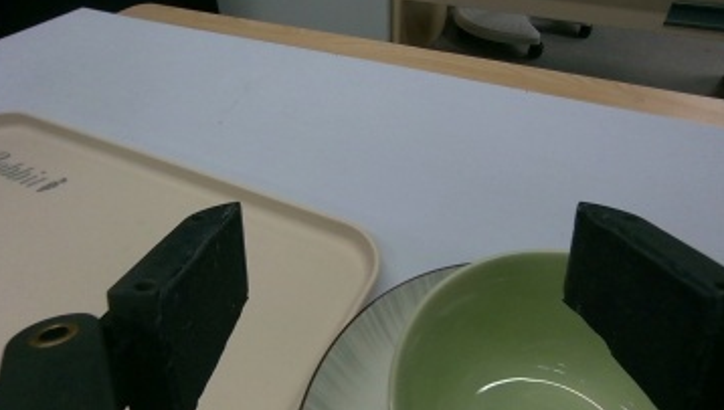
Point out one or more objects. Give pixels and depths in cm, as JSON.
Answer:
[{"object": "white ribbed plate", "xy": [363, 362], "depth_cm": 19.1}]

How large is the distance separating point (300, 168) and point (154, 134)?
0.443 feet

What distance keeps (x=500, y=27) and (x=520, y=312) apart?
170.9 cm

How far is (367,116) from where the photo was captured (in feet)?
1.218

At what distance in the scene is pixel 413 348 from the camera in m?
0.148

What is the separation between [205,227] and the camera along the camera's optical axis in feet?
0.275

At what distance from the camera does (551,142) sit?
1.099 ft

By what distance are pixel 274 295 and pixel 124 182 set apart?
6.14 inches

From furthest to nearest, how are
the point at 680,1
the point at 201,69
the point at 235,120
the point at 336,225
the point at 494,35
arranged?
the point at 494,35 → the point at 680,1 → the point at 201,69 → the point at 235,120 → the point at 336,225

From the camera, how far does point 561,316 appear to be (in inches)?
6.97

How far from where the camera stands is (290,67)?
1.451 feet

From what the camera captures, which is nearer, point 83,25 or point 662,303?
point 662,303

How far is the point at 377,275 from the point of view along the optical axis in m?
0.235

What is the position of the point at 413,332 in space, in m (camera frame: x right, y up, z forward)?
(0.017, -0.042, 0.146)

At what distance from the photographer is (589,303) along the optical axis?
0.300 feet

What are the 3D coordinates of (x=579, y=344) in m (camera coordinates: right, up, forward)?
(0.090, -0.058, 0.181)

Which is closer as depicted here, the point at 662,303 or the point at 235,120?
the point at 662,303

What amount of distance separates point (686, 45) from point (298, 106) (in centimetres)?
194.3
